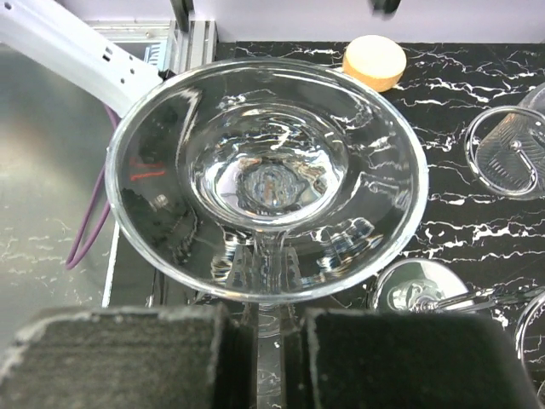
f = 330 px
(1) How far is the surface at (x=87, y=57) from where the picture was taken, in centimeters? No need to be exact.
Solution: 35 cm
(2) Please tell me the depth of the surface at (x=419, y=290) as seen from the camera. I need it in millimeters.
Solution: 458 mm
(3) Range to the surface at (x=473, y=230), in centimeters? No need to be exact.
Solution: 51 cm
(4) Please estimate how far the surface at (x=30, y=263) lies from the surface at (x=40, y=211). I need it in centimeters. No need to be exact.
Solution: 8 cm
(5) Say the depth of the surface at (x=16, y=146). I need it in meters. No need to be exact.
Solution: 0.55 m
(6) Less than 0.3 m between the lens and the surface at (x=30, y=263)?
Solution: no
